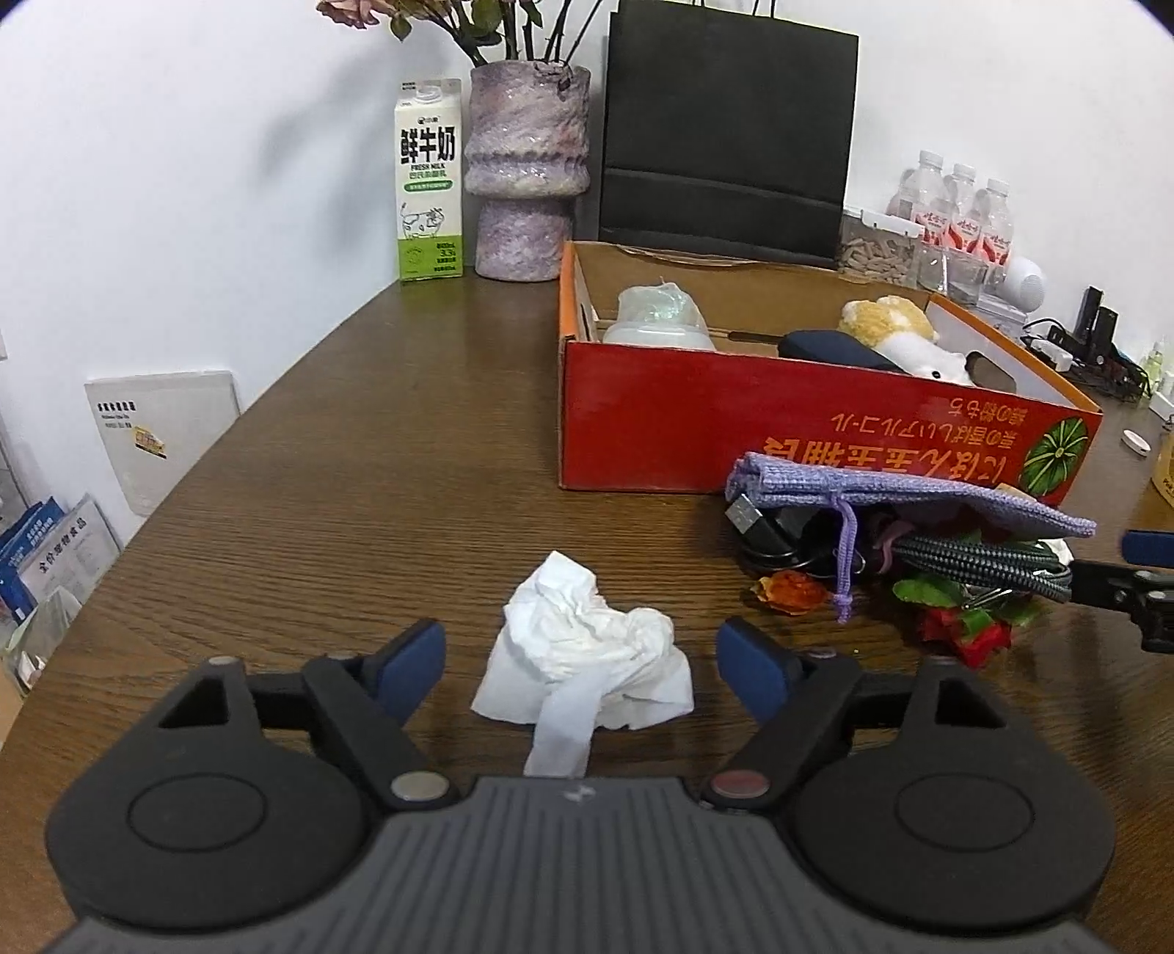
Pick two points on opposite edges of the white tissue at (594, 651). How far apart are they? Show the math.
True span ≈ 5.3 cm
Edges: (510, 721), (649, 608)
Span in pixels = √((649 - 510)² + (721 - 608)²) = 179 px
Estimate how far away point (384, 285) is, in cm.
66.8
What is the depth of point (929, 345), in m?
0.331
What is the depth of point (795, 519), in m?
0.204
